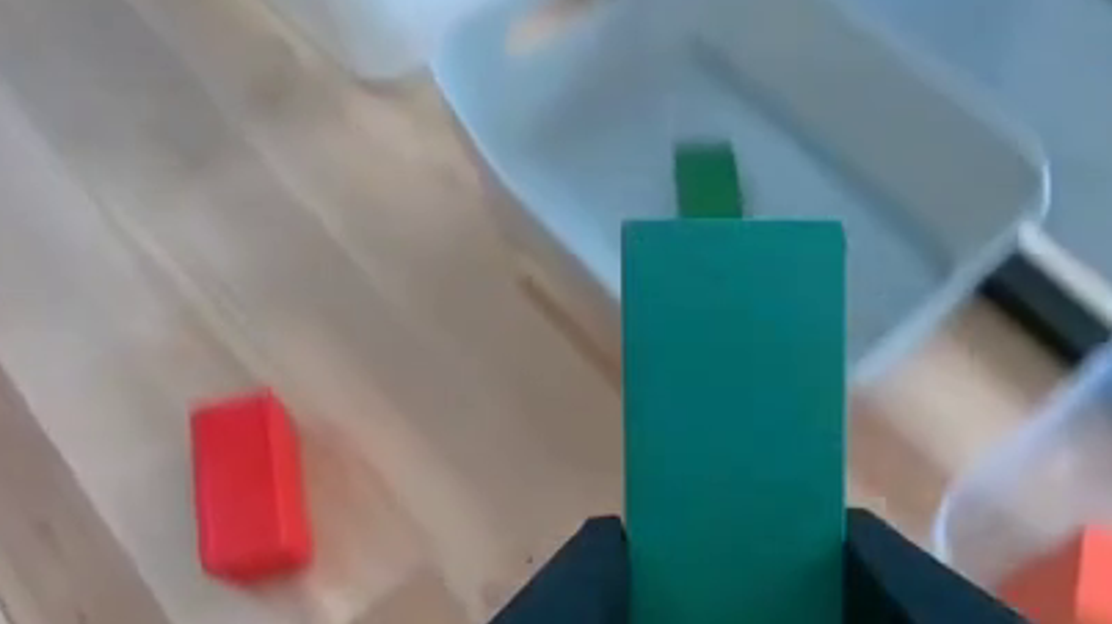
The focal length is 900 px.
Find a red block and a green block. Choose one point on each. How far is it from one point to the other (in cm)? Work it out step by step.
Red block: pixel (255, 537), depth ≈ 29.9 cm
Green block: pixel (735, 288), depth ≈ 9.5 cm
Offset in the image plane ≈ 15.1 cm
Depth offset = 29.9 − 9.5 = 20.4 cm
Distance = √(offset in the image plane² + depth offset²) = √(15.1² + 20.4²) = 25.4 cm
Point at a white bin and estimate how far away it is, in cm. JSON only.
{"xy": [716, 51], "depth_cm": 40.5}
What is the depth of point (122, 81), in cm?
41.7
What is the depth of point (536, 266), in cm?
38.1
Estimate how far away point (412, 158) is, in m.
0.403
